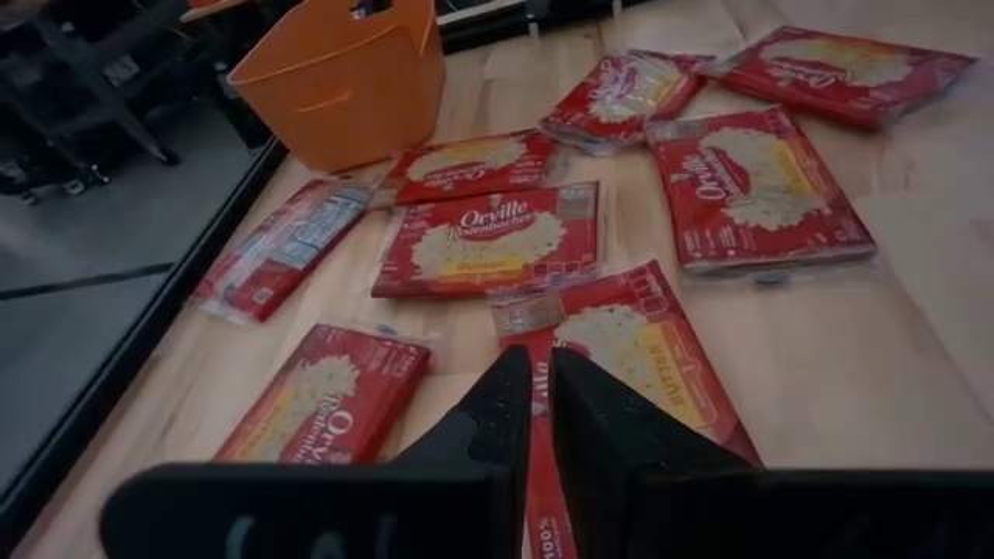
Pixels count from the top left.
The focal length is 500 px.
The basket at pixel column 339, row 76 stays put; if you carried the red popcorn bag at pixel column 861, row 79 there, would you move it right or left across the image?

left

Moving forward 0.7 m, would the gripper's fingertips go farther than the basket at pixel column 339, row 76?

yes

